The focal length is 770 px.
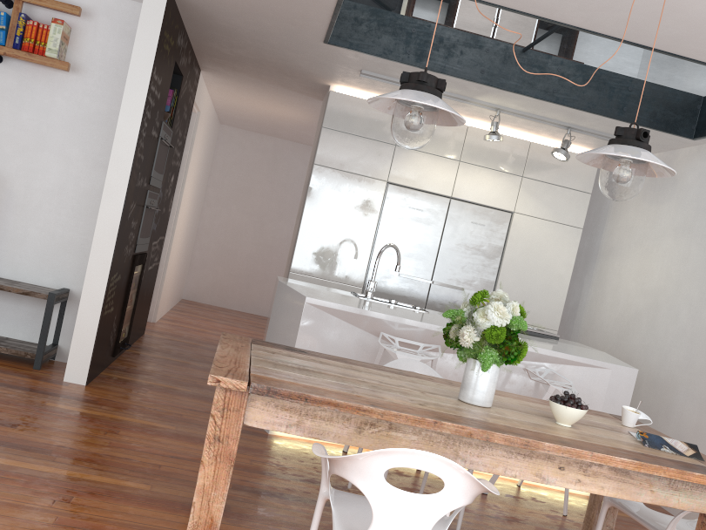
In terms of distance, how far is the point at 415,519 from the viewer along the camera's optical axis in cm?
215

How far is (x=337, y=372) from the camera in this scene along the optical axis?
291 centimetres

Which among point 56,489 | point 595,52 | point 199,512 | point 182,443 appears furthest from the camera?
point 595,52

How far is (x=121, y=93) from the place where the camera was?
5.28 metres

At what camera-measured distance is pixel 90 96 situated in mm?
5253

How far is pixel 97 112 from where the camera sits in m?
5.27

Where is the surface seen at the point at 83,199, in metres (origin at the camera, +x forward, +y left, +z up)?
(5.28, 1.84, 0.45)

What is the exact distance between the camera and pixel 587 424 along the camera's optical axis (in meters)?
3.05

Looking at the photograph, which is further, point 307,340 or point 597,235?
point 597,235

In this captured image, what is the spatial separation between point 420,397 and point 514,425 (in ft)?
1.14

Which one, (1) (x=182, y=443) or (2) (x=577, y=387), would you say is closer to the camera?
(1) (x=182, y=443)

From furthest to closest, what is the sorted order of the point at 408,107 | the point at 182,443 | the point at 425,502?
1. the point at 182,443
2. the point at 408,107
3. the point at 425,502

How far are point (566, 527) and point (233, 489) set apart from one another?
6.04 ft

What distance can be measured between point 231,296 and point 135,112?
6350 mm

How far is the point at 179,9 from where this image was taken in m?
5.20

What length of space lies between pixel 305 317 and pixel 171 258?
13.3 feet

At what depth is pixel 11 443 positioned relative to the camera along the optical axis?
11.4ft

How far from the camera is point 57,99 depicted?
523 cm

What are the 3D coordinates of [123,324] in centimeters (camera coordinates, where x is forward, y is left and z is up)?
(567, 170, -44)

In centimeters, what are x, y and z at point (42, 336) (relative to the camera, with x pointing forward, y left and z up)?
(492, 199, -45)

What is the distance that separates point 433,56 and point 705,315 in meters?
2.50

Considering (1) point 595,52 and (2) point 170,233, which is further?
(2) point 170,233

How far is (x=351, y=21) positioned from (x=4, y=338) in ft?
10.4
